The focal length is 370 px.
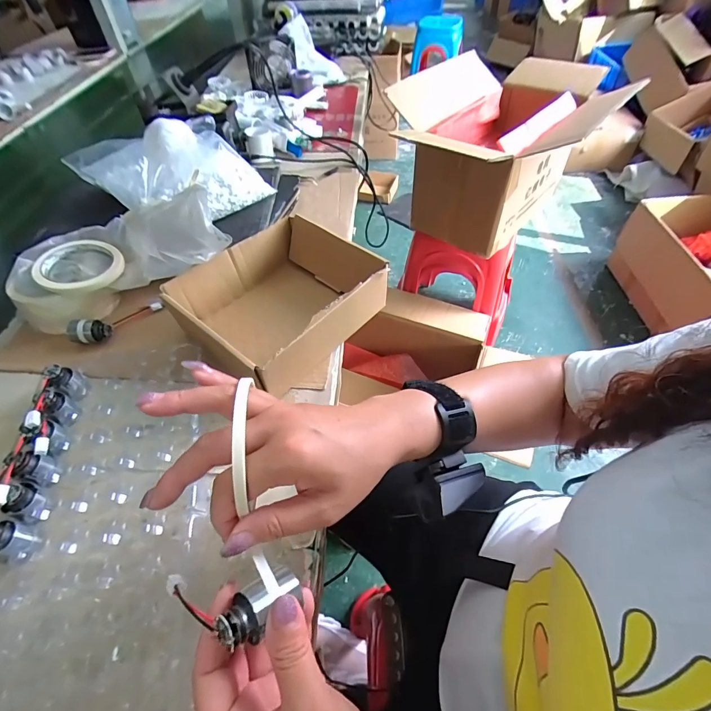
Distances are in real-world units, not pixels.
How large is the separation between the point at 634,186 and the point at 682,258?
706 mm

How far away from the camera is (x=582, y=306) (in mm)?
1451

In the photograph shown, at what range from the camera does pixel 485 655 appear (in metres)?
0.301

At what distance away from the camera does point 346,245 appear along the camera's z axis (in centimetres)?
47.9

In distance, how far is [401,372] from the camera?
3.741 feet

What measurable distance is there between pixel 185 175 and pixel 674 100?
2.307m

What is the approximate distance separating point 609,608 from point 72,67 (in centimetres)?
176.0

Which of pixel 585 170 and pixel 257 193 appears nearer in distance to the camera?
pixel 257 193

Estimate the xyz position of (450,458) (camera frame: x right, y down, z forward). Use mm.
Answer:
(72, 79, 285)

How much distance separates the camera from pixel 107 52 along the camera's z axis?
3.945 feet

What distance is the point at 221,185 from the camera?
53.9cm

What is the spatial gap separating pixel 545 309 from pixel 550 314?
0.030 m

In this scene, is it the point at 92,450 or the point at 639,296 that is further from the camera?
the point at 639,296

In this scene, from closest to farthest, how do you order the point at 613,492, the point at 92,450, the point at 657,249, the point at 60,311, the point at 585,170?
the point at 613,492 < the point at 92,450 < the point at 60,311 < the point at 657,249 < the point at 585,170

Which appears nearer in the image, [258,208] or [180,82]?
[258,208]

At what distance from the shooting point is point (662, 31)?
5.917 ft

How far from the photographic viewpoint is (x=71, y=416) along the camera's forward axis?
388mm

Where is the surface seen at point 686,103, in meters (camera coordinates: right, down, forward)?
(1.557, -1.186, 1.764)

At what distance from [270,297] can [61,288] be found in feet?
0.796

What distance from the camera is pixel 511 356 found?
0.993m

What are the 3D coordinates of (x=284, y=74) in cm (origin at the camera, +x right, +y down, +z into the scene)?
(-18.1, -71.6, 95.4)

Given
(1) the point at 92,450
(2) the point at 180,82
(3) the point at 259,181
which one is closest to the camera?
(1) the point at 92,450

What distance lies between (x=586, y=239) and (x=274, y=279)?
1.680m
